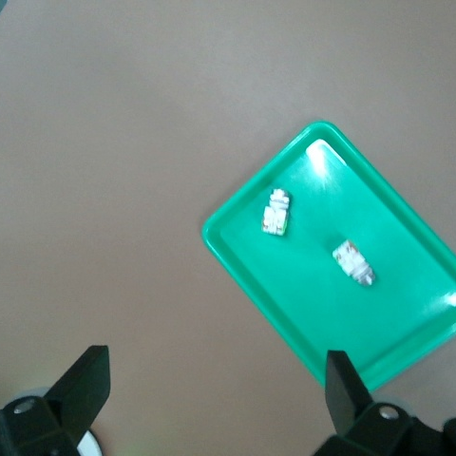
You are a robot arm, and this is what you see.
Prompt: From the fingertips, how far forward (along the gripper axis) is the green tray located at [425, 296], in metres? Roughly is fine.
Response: 0.34 m

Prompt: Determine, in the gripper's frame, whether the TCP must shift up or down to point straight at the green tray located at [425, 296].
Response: down

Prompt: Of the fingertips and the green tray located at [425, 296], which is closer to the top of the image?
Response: the green tray located at [425, 296]

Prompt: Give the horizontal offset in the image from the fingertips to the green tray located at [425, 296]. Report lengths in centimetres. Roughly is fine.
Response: 26 cm to the right

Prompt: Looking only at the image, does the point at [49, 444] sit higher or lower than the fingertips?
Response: lower

